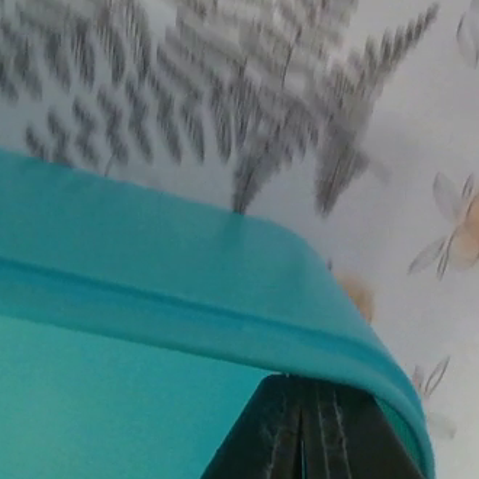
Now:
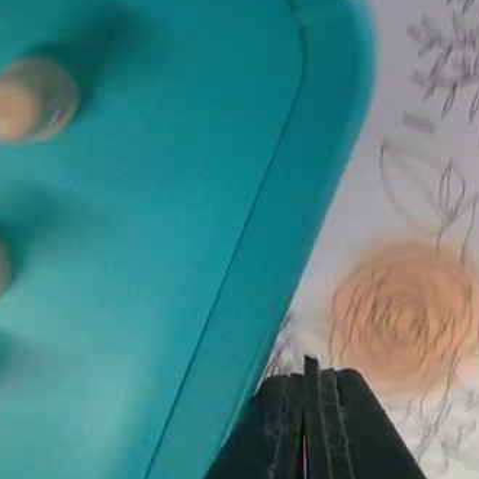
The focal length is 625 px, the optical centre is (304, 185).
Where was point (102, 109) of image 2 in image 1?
hidden
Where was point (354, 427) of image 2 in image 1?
on the gripper
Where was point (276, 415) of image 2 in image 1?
on the gripper
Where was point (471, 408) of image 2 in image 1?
out of view
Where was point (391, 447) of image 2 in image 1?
on the gripper
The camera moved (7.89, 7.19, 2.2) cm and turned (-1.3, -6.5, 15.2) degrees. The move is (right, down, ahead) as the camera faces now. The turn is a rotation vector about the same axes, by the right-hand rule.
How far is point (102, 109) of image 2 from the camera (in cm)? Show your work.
In image 1: hidden, so can't triangulate
Estimated depth ≈ 12.5 cm
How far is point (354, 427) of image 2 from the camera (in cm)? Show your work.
In image 1: it moves with the camera, so can't triangulate
Estimated depth ≈ 7.2 cm
